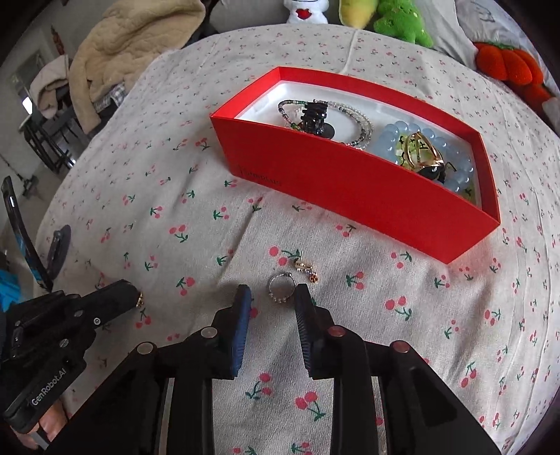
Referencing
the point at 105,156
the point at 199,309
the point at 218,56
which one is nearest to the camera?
the point at 199,309

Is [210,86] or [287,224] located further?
[210,86]

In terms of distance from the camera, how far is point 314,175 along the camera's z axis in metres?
0.118

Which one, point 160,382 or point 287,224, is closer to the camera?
point 160,382

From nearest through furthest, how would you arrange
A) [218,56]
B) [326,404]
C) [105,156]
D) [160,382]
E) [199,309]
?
[160,382]
[326,404]
[199,309]
[105,156]
[218,56]

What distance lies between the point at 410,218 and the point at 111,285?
191 millimetres

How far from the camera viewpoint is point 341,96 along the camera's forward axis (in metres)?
0.139

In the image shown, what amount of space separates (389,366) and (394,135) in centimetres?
13.0

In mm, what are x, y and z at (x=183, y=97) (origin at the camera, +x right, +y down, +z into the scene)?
(-144, -220, 267)

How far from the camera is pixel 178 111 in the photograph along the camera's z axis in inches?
9.41

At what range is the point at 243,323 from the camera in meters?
0.090

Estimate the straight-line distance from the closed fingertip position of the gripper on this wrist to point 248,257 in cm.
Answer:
2.9

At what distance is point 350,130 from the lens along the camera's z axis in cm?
12.7

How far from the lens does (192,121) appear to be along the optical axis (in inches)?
8.37

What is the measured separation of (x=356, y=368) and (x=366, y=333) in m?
0.052

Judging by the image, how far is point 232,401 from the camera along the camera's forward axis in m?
0.090

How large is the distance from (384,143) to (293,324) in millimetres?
121

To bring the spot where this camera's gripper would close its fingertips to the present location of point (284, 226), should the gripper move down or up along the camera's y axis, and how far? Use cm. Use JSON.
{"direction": "up", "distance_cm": 4.2}

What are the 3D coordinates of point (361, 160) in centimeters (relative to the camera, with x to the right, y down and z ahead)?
(4.2, -3.6, 9.2)

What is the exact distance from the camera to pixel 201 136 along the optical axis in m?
0.190

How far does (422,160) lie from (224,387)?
0.177m

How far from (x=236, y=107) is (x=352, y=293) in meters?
0.143

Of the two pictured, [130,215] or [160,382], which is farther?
[130,215]

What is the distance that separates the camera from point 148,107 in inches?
11.29

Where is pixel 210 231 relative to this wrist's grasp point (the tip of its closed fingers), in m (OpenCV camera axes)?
(-0.044, -0.040, 0.013)

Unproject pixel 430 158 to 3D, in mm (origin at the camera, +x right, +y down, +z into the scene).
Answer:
(95, -48, 99)

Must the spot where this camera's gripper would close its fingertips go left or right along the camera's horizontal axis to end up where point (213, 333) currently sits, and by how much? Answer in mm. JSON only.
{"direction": "left", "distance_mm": 25}
